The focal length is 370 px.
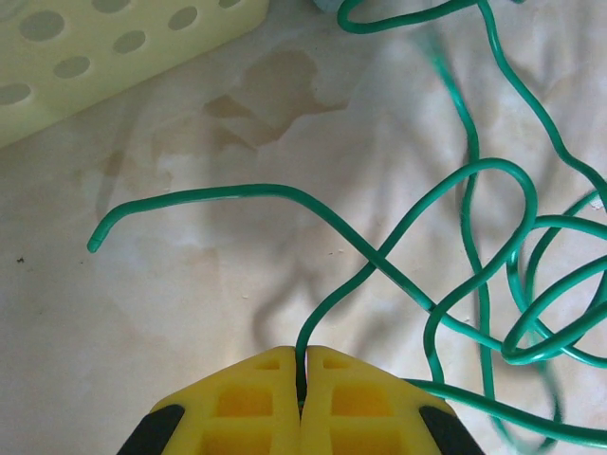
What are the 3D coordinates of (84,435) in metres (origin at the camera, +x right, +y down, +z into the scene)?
(-0.057, 0.055, 0.098)

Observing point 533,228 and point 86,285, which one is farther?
point 533,228

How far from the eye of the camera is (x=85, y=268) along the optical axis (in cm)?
10.4

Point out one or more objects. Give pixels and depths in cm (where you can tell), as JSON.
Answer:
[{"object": "green cable", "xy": [417, 218]}, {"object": "table", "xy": [190, 313], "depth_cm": 10.8}]

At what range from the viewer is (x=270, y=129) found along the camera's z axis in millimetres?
119

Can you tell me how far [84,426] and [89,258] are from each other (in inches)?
1.77

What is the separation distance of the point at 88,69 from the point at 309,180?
0.067 m

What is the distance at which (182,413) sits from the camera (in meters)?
0.062

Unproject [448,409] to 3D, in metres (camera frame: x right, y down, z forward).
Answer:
(0.026, 0.031, 0.064)

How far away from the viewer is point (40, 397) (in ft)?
0.320

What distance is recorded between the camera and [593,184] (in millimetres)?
141

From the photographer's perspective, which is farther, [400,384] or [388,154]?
[388,154]

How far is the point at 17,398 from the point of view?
0.096 meters

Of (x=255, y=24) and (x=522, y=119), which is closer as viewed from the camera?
(x=255, y=24)

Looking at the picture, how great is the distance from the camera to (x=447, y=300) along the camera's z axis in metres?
0.122

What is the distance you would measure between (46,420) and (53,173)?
0.219 feet

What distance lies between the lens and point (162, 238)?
10.9 cm

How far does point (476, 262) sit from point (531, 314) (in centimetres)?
2.3
